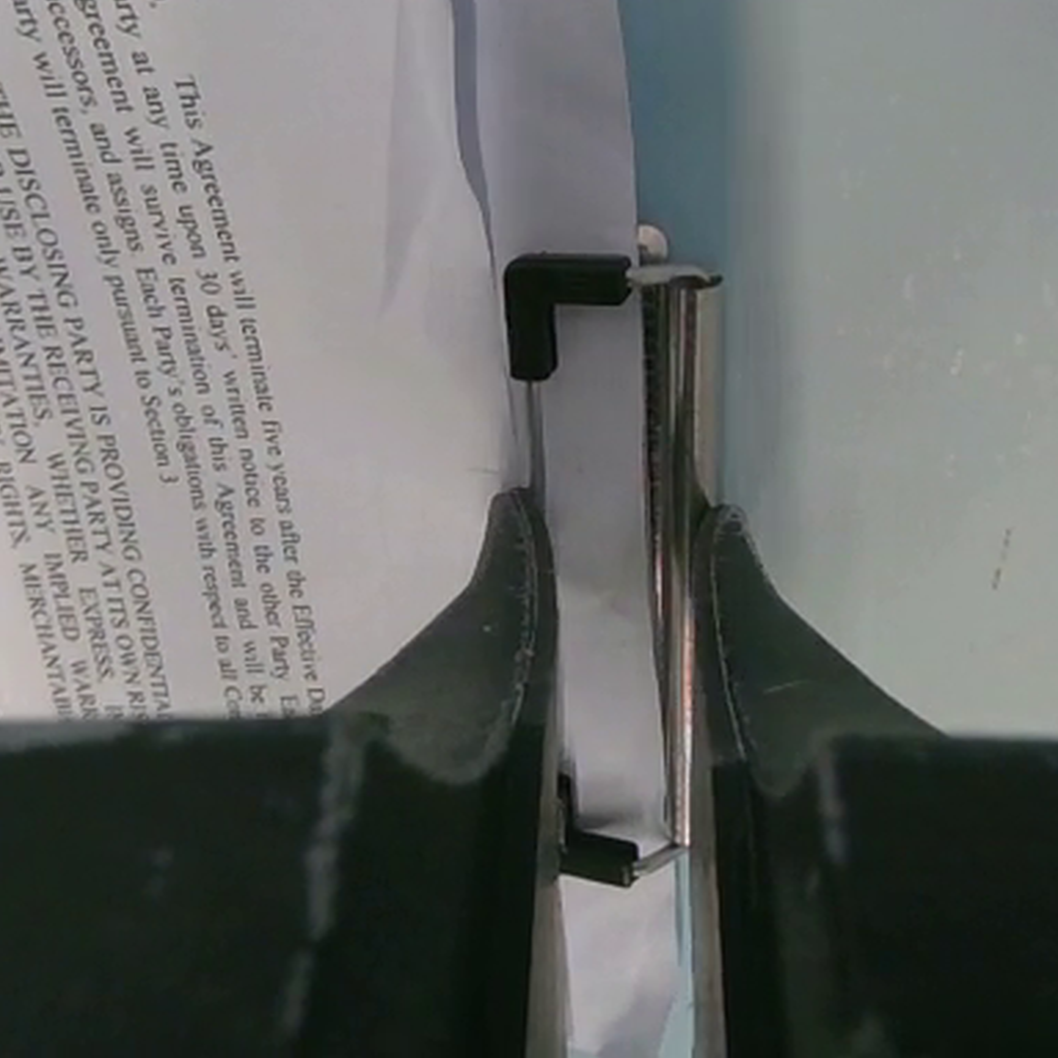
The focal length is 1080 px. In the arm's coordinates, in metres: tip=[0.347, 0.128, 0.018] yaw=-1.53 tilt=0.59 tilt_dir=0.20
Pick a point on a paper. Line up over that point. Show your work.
Paper: at (130, 406)
Going straight down, the gripper lands at: (635, 528)
Offset right in the image ≈ -0.064 m
Offset up in the image ≈ 0.020 m
Image right, in the arm's axes = (cos(yaw), sin(yaw)) = (cos(-1.53), sin(-1.53)) = (0.041, -0.999)
Image up, in the arm's axes = (-sin(yaw), cos(yaw)) = (0.999, 0.041)
Move = offset right × image right + offset up × image up = -0.064 × (0.041, -0.999) + 0.020 × (0.999, 0.041) = (0.017, 0.065) m
Goal = tip + move = (0.347, 0.128) + (0.017, 0.065) = (0.364, 0.193) m
Length of the move = √(0.017² + 0.065²) = 0.067 m
Lined up to begin with (within 0.02 m)? 0.067 ≥ 0.02, so no
